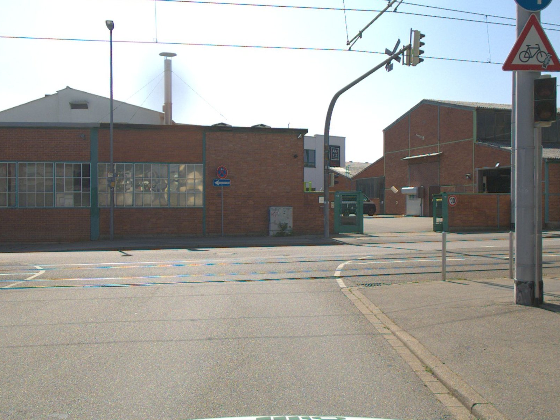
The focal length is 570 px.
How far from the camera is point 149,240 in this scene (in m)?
23.7

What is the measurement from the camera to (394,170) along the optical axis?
161 ft

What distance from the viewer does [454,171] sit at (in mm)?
41455

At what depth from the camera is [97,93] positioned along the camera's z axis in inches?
1636

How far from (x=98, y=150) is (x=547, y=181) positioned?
2531cm

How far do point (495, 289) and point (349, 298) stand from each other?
2.29 metres

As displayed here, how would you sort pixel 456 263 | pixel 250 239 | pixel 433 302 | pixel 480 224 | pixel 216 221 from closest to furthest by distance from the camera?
pixel 433 302
pixel 456 263
pixel 250 239
pixel 216 221
pixel 480 224

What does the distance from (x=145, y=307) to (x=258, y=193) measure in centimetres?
2007

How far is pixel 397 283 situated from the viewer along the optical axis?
10.1m

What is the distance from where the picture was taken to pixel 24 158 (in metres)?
25.6

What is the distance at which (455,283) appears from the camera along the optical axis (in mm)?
9710

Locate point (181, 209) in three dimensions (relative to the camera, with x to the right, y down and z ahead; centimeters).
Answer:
(-472, -3, 2688)

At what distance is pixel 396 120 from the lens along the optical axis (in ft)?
160

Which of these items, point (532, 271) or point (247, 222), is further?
point (247, 222)

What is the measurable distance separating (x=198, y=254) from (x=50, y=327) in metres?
10.1

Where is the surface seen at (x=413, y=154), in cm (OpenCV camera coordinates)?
(1093, -431, 4637)

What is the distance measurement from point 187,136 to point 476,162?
21.7 meters

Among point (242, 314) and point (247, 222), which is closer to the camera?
point (242, 314)

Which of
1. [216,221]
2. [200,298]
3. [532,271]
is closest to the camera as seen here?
[200,298]

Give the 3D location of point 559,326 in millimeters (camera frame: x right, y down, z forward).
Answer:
(3021, 1202, 6171)

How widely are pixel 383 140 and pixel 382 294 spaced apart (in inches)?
1694

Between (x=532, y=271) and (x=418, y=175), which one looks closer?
(x=532, y=271)

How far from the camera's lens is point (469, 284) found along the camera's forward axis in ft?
31.4
